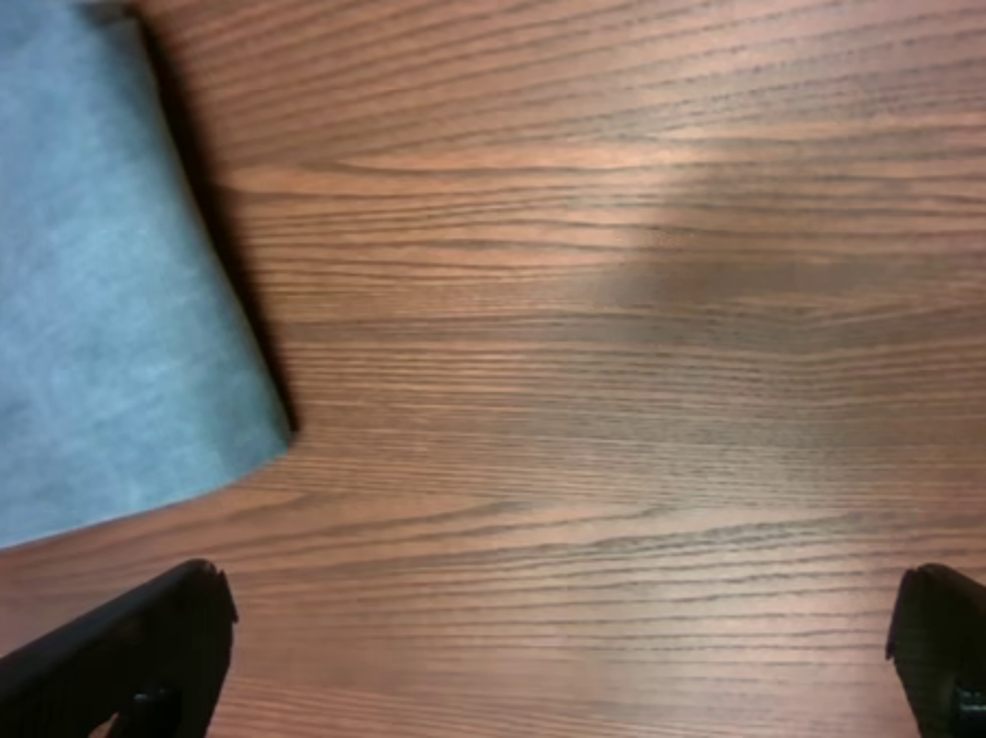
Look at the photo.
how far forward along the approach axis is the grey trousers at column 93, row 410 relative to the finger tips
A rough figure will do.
Approximately 22 cm.
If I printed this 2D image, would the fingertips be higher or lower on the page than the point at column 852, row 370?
Lower.
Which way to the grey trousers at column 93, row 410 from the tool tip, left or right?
Left.
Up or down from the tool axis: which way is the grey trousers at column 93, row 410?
Down.
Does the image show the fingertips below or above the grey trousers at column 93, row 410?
Below.
